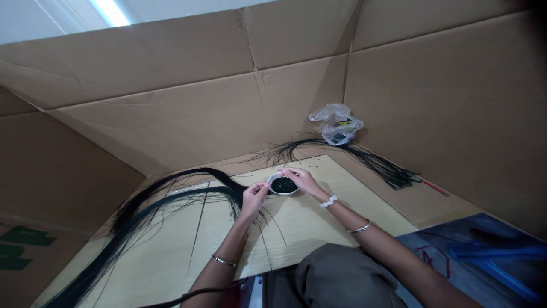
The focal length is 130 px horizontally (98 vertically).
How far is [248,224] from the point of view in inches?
12.83

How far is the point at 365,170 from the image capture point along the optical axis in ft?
1.60

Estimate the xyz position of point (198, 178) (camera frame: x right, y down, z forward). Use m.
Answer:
(-0.333, 0.143, 0.607)

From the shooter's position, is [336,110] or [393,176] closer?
[393,176]

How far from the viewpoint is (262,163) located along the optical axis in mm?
621

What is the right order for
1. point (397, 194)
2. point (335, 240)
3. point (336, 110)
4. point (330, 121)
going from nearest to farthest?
point (335, 240), point (397, 194), point (336, 110), point (330, 121)

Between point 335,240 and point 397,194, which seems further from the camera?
point 397,194

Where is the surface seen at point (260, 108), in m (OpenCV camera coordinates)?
(-0.049, -0.270, 0.585)

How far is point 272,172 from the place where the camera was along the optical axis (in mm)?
558

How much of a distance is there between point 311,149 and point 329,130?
0.466 feet

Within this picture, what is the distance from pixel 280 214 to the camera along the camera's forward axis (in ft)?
1.30

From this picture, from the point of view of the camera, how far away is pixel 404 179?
41.6 centimetres

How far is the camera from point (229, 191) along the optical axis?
50.1cm

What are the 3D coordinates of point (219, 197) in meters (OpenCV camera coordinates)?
(-0.192, 0.206, 0.491)

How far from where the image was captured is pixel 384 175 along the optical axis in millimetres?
446

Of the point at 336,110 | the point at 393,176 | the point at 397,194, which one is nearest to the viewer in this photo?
the point at 397,194

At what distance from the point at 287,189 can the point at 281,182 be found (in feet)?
0.14

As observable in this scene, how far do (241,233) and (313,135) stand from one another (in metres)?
0.64

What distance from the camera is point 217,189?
0.53 meters

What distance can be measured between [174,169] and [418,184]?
100.5cm

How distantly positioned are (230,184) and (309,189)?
0.33 meters

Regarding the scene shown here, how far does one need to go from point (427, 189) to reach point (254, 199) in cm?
49.3

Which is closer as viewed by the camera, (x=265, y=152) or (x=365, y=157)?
(x=365, y=157)
